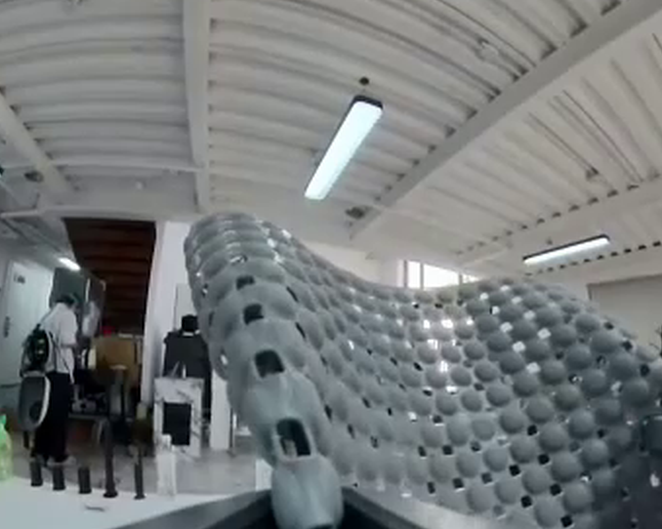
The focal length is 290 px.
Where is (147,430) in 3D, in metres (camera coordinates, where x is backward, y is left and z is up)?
(-2.438, 1.974, -1.668)

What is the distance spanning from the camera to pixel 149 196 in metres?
3.144

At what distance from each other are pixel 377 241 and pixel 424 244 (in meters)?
0.774

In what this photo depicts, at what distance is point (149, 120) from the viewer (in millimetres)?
2144

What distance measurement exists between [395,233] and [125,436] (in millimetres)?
4160

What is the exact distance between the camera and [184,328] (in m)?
3.197

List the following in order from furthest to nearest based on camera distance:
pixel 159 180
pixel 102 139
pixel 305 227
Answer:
pixel 305 227 > pixel 159 180 > pixel 102 139

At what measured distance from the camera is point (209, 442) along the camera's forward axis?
2590 mm

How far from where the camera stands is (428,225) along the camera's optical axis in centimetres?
385.9

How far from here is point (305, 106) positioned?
214.3 centimetres

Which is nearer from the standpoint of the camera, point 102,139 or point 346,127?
point 346,127

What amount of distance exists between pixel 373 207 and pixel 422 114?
1325mm

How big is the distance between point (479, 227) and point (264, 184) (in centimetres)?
269.1

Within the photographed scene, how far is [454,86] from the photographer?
6.142ft

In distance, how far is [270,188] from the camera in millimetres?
3243

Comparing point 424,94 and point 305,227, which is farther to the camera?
point 305,227

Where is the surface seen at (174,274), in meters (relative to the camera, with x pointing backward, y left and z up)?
(-3.999, 2.254, -0.063)

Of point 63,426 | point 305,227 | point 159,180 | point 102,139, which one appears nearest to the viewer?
point 63,426

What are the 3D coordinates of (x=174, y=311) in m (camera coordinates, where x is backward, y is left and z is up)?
(-4.044, 2.337, -0.618)

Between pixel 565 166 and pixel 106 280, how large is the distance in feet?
17.792

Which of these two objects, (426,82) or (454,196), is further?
(454,196)

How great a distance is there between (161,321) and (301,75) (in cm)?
309.5

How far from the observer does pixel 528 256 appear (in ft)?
11.963
